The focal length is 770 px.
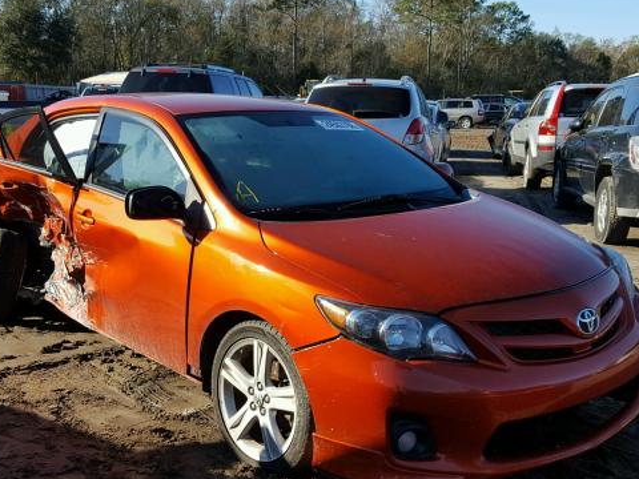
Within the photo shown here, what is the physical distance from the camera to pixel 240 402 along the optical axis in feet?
11.2

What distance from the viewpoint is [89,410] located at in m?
3.93

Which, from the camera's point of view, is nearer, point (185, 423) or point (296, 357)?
point (296, 357)

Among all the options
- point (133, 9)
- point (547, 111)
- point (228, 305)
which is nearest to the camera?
point (228, 305)

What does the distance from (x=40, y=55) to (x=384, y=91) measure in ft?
141

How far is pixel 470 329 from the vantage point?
2.85 m

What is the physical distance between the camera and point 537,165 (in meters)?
12.8

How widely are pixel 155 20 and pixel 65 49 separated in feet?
40.1

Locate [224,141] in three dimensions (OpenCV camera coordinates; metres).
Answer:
(-0.49, -0.51, 3.99)

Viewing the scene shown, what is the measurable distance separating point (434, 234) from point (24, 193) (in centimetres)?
283

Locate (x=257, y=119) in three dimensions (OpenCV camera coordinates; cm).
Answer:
(-35, -67, 429)

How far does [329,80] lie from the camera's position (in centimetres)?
1153

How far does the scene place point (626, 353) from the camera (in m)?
3.22

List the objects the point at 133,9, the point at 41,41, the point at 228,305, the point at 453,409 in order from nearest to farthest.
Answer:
the point at 453,409 < the point at 228,305 < the point at 41,41 < the point at 133,9

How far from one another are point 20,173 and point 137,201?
1.76 m

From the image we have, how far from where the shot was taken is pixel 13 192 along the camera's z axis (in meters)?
4.95

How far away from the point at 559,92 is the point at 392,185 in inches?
382

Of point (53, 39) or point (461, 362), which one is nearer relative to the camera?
point (461, 362)

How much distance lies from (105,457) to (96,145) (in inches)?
74.5

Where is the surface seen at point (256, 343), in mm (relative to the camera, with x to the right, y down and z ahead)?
(-264, 437, 3205)

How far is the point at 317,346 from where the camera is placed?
9.55 ft

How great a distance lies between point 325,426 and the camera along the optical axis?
2914 mm
